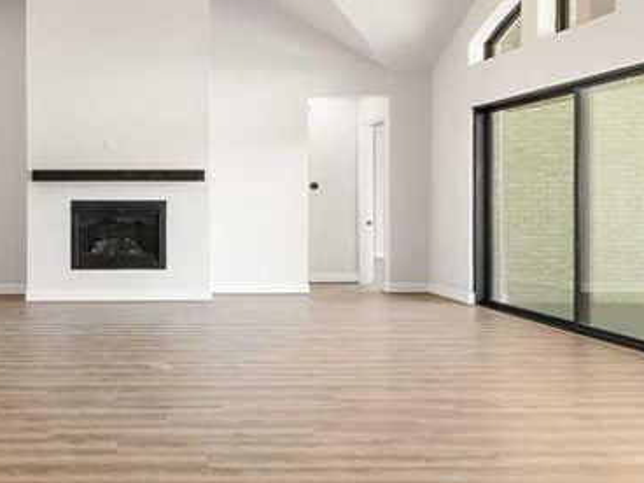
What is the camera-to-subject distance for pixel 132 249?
881 centimetres

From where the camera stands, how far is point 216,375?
512 cm

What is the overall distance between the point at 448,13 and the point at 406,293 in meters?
3.23

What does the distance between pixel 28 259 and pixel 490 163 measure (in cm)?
503

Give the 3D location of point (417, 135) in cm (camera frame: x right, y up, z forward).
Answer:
(103, 128, 1025)

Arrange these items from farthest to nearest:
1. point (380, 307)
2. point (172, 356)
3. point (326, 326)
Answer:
point (380, 307) > point (326, 326) > point (172, 356)

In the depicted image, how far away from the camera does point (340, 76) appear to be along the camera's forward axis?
10.1m

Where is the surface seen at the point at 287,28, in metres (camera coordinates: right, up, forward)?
(-0.48, 2.60, 9.95)

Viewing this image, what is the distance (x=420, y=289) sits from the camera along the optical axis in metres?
10.3

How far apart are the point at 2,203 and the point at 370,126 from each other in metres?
5.02

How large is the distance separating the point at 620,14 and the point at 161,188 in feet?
15.1

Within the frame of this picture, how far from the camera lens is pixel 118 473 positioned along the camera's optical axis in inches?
124

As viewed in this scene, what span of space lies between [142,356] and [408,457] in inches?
100

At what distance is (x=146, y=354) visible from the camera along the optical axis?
570 cm

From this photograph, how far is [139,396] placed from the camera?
445cm

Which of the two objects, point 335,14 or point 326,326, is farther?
point 335,14

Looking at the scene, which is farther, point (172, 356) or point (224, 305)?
point (224, 305)

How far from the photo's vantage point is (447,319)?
8069 millimetres

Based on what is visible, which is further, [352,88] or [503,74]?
[352,88]

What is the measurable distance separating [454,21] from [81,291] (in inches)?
199

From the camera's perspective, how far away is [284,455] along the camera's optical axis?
140 inches

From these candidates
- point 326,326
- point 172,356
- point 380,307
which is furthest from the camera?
point 380,307

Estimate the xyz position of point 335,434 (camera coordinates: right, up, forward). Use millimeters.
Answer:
(23, -907, 3935)
